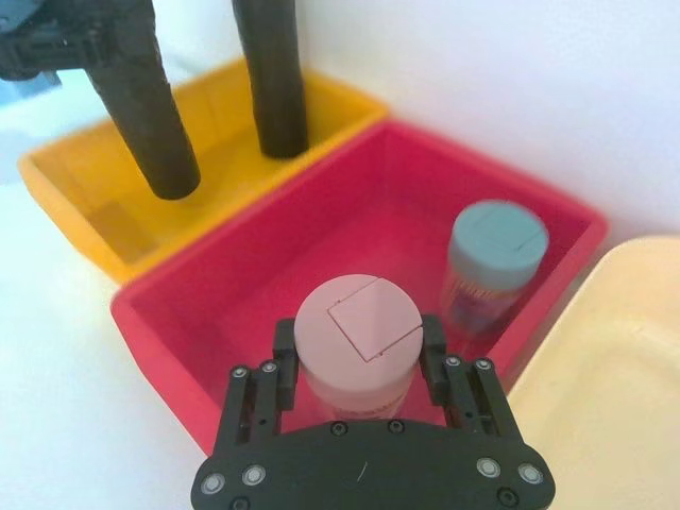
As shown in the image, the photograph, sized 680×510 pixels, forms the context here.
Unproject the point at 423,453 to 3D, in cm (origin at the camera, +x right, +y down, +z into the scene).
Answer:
(2.1, 5.0, 10.5)

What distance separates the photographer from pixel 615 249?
0.224 meters

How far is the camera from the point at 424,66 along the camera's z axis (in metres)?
0.302

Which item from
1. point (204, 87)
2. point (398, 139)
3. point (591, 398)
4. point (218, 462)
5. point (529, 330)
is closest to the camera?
point (218, 462)

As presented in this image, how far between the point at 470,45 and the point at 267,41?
0.490 ft

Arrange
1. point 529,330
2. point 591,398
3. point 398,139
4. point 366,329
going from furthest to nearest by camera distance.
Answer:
point 398,139 → point 591,398 → point 529,330 → point 366,329

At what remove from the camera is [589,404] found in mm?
243

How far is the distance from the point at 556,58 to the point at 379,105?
14.0 cm

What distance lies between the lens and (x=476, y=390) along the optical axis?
0.144 meters

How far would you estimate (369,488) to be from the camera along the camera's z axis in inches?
3.83

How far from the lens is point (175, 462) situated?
238 mm

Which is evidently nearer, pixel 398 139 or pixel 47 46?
pixel 47 46

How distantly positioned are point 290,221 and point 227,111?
0.617ft

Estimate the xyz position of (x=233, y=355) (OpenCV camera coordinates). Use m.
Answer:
(-0.071, 0.066, 0.274)

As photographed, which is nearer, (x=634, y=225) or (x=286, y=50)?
(x=634, y=225)

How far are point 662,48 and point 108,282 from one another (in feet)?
1.233

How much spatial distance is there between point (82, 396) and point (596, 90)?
36.4 cm

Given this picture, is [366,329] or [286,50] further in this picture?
[286,50]

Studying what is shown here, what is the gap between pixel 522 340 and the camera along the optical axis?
196 millimetres

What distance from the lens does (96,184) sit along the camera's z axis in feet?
1.153

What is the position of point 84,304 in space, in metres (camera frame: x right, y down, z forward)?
(-0.192, 0.037, 0.309)

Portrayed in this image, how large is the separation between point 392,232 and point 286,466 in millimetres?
250

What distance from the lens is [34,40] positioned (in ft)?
0.693
